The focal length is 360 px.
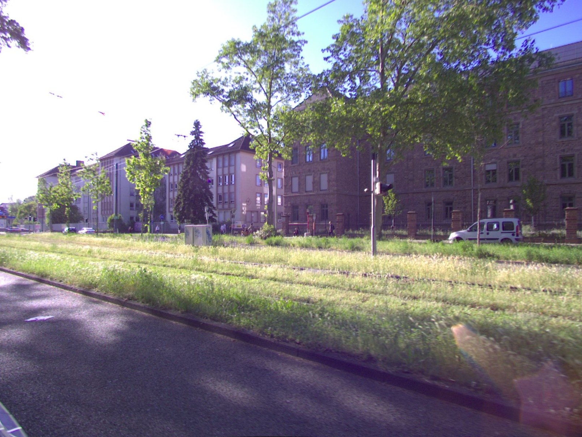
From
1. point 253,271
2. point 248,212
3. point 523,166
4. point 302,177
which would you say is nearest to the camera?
point 253,271

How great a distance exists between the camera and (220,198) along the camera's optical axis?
67.6 m

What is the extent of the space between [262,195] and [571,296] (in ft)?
203

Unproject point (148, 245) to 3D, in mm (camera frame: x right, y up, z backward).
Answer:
(-8365, -1562, -20808)

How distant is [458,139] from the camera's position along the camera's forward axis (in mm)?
24850

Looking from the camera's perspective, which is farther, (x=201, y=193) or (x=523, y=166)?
(x=201, y=193)

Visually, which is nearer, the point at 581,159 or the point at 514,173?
the point at 581,159

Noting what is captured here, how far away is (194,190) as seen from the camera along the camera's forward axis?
56.7 meters

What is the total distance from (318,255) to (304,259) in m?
0.63

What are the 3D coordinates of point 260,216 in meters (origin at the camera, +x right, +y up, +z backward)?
(-5.70, 0.35, -66.47)

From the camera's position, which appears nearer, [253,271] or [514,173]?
[253,271]

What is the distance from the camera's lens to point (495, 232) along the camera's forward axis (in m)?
22.3

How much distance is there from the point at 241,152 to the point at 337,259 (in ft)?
174

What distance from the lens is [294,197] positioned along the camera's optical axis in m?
49.3

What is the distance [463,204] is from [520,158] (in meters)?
6.90

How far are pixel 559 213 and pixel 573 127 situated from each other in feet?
26.4

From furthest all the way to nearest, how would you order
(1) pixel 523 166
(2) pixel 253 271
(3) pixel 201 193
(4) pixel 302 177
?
(3) pixel 201 193, (4) pixel 302 177, (1) pixel 523 166, (2) pixel 253 271

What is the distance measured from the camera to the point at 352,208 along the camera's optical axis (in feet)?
159

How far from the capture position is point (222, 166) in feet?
214

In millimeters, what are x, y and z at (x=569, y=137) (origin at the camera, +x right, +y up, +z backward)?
(26542, 7557, -36072)

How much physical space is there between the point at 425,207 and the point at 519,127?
482 inches

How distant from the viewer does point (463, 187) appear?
4159 cm

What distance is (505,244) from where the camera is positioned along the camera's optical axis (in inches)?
797
